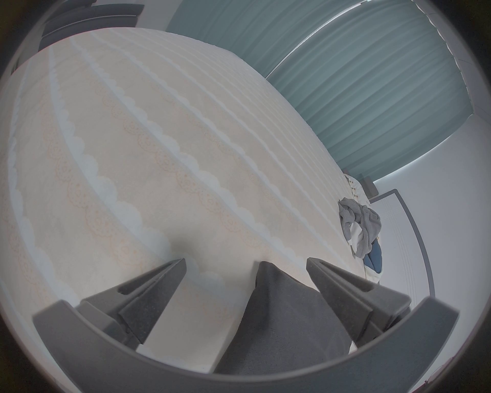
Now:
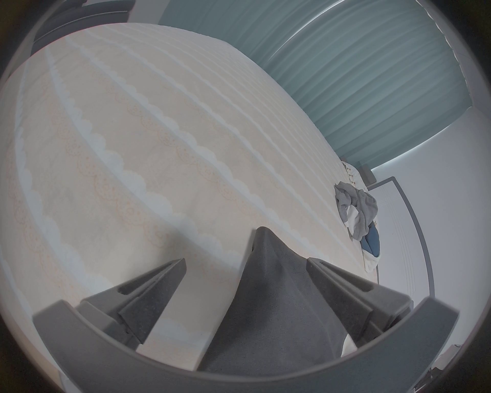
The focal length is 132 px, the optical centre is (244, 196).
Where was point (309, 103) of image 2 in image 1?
[312, 115]
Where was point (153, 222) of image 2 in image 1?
[150, 262]
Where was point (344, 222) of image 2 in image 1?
[347, 240]
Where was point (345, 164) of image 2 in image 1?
[348, 177]
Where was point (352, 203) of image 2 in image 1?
[356, 220]
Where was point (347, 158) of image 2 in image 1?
[350, 170]
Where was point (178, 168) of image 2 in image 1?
[178, 198]
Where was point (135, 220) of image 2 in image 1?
[131, 260]
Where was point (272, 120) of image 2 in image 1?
[278, 136]
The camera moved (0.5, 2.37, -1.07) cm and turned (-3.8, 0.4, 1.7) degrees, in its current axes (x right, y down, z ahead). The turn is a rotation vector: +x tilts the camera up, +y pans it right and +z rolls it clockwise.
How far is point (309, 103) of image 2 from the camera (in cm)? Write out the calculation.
Same point in image 1: (312, 115)
Lens distortion: too large to triangulate
Depth by eye ≈ 107.2 cm
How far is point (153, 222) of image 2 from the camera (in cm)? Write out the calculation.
Same point in image 1: (150, 262)
Lens distortion: too large to triangulate
Depth by eye ≈ 9.0 cm
